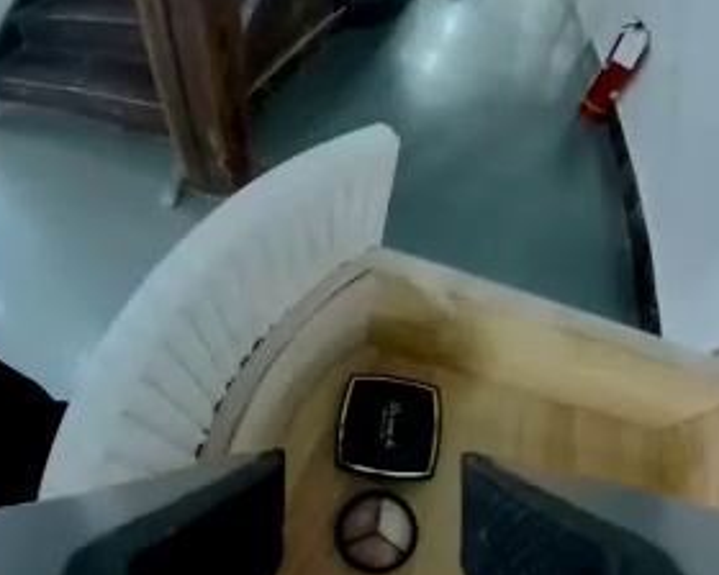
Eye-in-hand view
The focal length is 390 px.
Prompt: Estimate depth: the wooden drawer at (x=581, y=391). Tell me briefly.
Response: The z-distance from the camera to the wooden drawer at (x=581, y=391) is 243 mm.

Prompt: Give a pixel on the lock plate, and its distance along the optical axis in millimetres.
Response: I'd need a view that shows the lock plate, and this one doesn't.

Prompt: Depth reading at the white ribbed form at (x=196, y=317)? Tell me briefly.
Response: In this image, the depth of the white ribbed form at (x=196, y=317) is roughly 134 mm.

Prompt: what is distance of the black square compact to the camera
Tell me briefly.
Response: The z-distance from the camera to the black square compact is 253 mm.

